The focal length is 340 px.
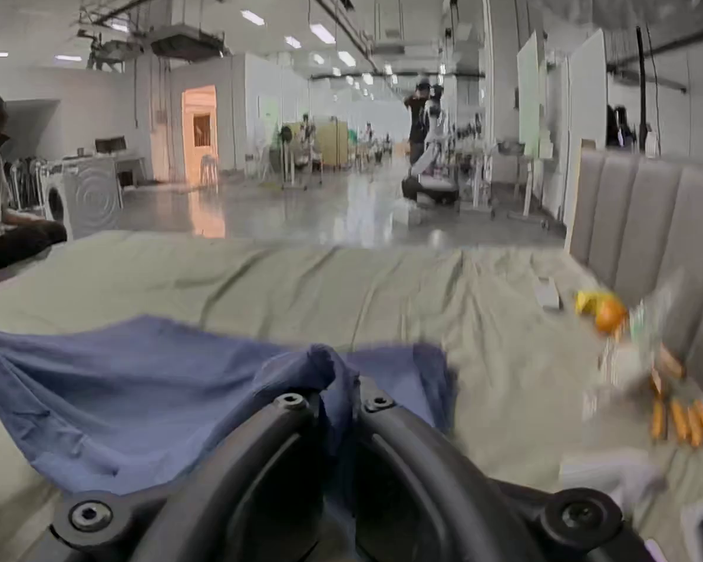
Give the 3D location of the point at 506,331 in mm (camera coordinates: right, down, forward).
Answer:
(287, 98, 579)

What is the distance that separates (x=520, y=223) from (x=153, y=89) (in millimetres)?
8024

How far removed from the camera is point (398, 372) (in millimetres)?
433

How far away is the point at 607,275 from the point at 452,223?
2.655 m

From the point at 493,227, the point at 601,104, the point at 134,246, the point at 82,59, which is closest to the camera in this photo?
the point at 134,246

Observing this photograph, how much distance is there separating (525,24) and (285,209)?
5.377 meters

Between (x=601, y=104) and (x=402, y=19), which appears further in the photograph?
(x=402, y=19)

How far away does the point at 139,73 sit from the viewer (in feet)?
19.174

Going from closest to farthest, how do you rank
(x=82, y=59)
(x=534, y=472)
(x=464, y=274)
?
(x=534, y=472) < (x=464, y=274) < (x=82, y=59)

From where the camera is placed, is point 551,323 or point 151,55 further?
point 151,55

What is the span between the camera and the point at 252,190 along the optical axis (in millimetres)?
5461

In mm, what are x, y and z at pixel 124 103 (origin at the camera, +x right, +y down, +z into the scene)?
(-5481, -4127, 6006)

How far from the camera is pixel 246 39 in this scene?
6.270m

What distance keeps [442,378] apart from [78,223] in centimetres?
301.6

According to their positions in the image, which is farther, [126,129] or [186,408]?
[126,129]

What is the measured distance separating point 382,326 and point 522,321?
27.8cm

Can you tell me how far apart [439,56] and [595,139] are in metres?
6.035

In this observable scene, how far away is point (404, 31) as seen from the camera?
641.9 cm

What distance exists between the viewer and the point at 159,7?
501.0cm

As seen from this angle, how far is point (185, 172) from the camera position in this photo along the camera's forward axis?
681.3 cm

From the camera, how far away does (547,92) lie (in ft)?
10.548

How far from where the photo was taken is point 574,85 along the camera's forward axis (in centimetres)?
232.5

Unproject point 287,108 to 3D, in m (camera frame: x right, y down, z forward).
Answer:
(-1.497, -4.051, 7.077)
